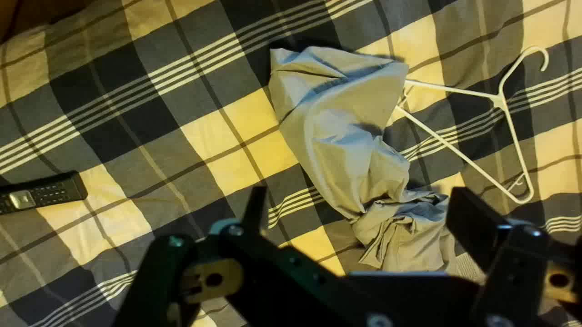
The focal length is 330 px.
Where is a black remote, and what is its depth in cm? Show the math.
Location: (45, 193)
Opposite edges: (39, 179), (44, 206)
Apparent size = √((44 - 39)² + (206 - 179)²) = 27 px
True size ≈ 5.1 cm
Depth = focal length · true size / apparent size = 330 · 5.1 / 27 = 62.3 cm
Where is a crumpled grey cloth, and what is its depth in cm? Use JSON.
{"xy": [340, 122], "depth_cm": 55.3}
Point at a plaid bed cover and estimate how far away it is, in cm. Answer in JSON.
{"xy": [213, 132], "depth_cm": 58.5}
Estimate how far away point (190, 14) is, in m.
0.519
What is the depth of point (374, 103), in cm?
57.0
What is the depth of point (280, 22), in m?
0.533
